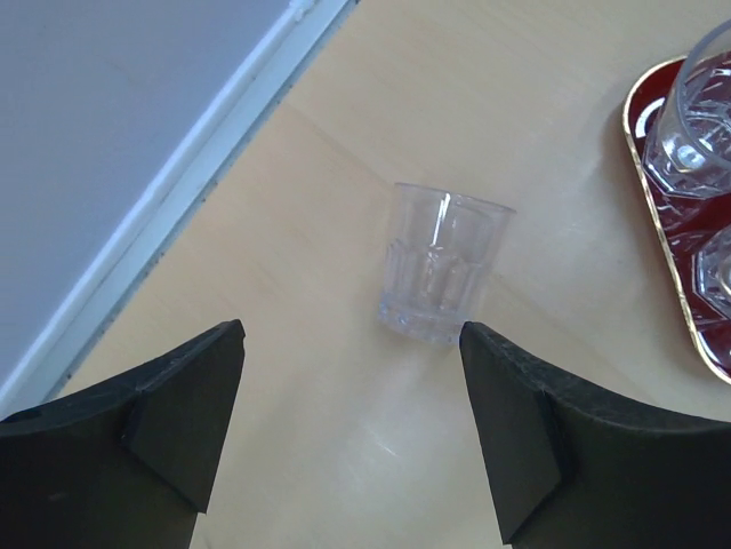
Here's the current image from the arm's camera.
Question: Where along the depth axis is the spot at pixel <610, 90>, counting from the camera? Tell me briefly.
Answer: 24.3 centimetres.

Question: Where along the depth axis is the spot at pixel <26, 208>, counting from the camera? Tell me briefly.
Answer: 25.9 centimetres.

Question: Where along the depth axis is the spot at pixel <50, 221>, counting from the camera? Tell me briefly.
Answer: 27.8 centimetres.

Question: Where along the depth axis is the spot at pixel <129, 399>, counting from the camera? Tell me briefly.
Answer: 8.3 centimetres.

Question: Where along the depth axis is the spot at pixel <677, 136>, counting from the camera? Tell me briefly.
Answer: 18.5 centimetres.

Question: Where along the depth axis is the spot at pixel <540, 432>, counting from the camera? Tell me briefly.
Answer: 8.1 centimetres.

